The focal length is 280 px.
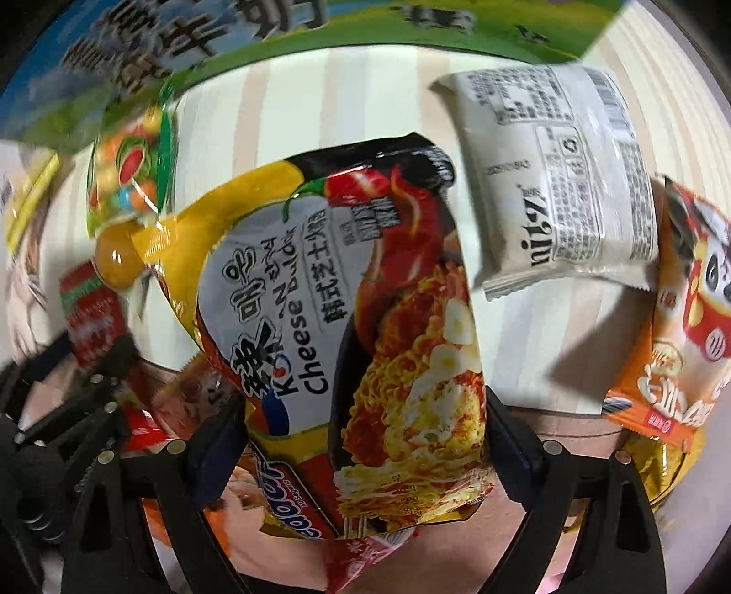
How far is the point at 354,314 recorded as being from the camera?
73mm

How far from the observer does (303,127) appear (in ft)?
0.477

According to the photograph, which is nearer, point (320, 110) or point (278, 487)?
point (278, 487)

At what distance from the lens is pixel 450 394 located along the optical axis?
7.3cm

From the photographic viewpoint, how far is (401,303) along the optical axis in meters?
0.072

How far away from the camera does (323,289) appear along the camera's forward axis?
0.243 feet

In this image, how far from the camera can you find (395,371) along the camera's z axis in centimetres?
7.4

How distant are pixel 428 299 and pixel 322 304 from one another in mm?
28

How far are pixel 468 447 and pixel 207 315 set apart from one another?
0.308 feet

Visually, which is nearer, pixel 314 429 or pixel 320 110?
pixel 314 429

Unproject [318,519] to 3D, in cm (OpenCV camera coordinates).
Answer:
(-1.7, 7.5, 8.2)

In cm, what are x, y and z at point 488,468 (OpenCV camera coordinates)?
(4.3, 5.4, 8.0)

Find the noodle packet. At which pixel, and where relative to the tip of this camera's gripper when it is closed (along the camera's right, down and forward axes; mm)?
[347,329], offset (-5, -32, -56)

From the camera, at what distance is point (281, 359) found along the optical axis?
7.6 centimetres

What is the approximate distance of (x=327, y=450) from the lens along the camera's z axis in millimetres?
76

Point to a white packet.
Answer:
[557, 182]

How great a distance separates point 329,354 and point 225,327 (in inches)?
1.42

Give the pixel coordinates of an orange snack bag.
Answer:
(676, 329)
